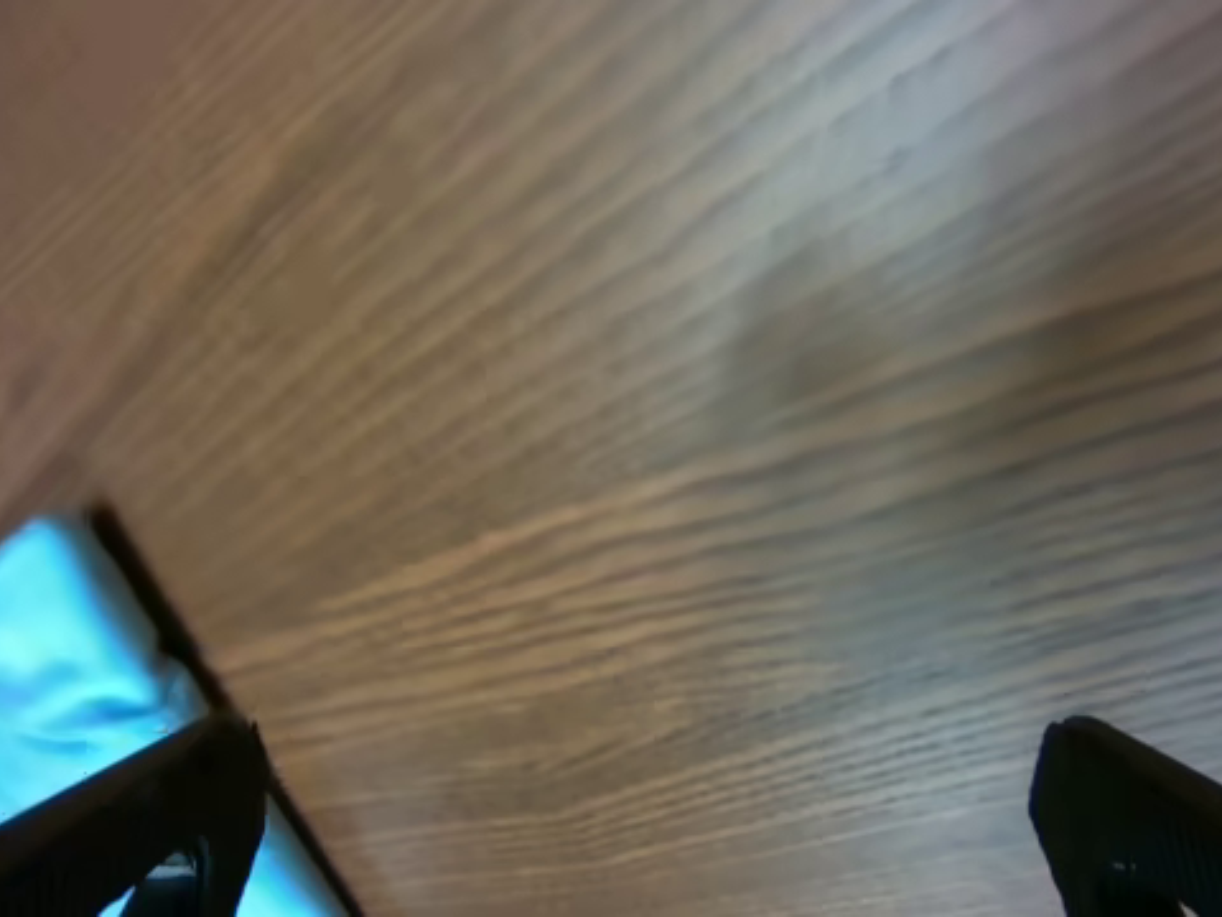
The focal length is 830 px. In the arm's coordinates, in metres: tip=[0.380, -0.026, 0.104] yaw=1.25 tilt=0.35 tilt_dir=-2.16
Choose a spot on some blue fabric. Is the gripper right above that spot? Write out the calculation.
Blue fabric: pixel (21, 650)
Spot straight below the gripper: (813, 452)
Offset right in the picture: about -0.273 m
Offset up in the picture: about -0.102 m
Picture right, in the arm's axes = (cos(yaw), sin(yaw)) = (cos(1.25), sin(1.25)) = (0.315, 0.949)
Picture up, in the arm's axes = (-sin(yaw), cos(yaw)) = (-0.949, 0.315)
Move = offset right * picture right + offset up * picture up = -0.273 * (0.315, 0.949) + (-0.102) * (-0.949, 0.315) = (0.011, -0.291) m
Target = tip + move = (0.380, -0.026) + (0.011, -0.291) = (0.391, -0.317) m
Distance to move = sqrt(0.011^2 + (-0.291)^2) = 0.291 m
Lined up (within 0.02 m)? 0.291 >= 0.02, so no
